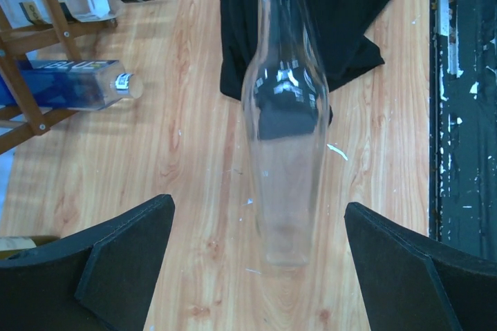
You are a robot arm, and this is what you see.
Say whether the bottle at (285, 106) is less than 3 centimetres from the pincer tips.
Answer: No
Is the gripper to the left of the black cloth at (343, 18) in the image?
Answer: Yes
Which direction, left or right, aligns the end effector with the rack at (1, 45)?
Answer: left
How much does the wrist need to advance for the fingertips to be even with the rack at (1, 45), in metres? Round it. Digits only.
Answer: 0.27
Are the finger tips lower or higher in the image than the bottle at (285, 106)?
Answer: Lower
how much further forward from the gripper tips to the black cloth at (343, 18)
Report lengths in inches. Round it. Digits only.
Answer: 3
